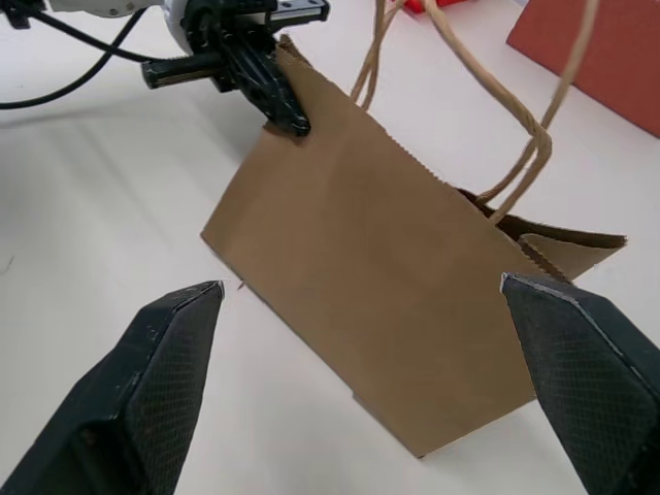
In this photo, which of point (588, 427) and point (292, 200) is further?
point (292, 200)

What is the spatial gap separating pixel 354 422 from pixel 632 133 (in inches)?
22.73

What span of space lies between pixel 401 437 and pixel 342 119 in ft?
0.67

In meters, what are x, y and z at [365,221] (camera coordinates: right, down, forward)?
(0.024, -0.015, 0.236)

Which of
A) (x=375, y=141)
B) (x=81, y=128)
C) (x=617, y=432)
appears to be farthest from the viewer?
(x=81, y=128)

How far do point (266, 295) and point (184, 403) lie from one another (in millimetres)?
222

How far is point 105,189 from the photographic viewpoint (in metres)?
0.34

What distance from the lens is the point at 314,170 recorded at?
0.25 meters

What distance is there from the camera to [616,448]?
0.207 ft

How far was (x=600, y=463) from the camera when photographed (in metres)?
0.07

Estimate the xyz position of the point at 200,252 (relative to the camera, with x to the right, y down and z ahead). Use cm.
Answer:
(-9.8, 0.4, 32.3)

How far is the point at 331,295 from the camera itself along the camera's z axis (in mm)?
265

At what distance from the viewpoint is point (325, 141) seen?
0.24 metres

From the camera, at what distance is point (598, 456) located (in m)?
0.07

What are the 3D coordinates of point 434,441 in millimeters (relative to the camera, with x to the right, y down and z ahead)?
(68, 119, 248)

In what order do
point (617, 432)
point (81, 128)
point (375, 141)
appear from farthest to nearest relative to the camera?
point (81, 128), point (375, 141), point (617, 432)

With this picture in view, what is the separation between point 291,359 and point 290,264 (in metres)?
0.07

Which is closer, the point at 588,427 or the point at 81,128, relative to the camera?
the point at 588,427

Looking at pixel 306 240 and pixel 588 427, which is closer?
pixel 588 427

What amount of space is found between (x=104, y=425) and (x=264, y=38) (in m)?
0.27

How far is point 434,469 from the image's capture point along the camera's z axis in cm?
26.3

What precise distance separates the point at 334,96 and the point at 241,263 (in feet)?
0.45

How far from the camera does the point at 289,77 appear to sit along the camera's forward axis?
24.1 cm
